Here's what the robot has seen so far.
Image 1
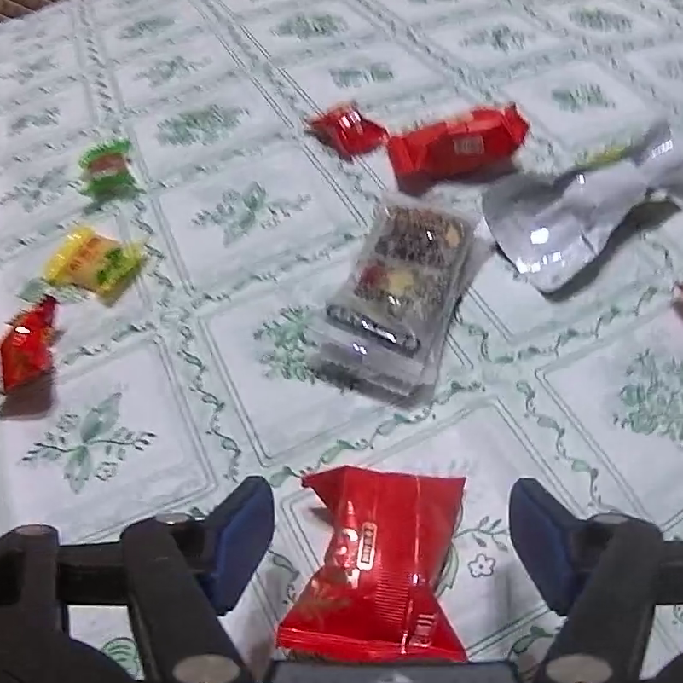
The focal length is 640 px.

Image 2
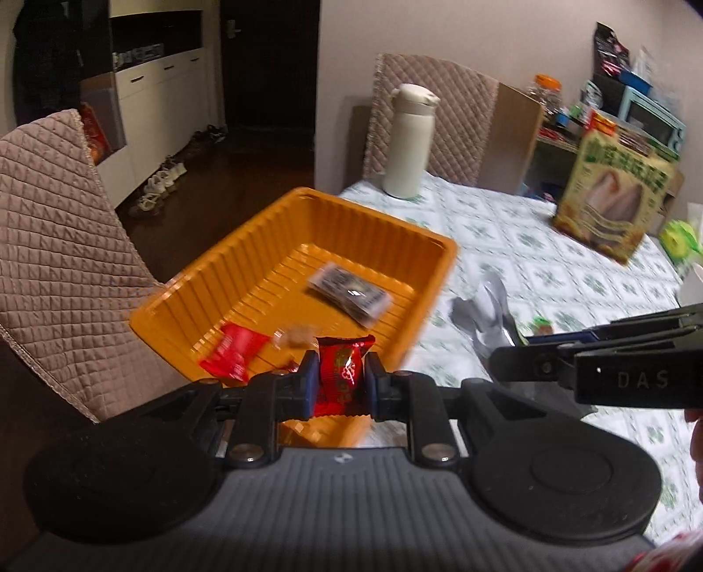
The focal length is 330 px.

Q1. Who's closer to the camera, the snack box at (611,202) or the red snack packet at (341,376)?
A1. red snack packet

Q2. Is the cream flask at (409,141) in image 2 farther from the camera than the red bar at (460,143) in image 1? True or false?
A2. True.

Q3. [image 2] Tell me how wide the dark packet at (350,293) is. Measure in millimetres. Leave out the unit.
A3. 40

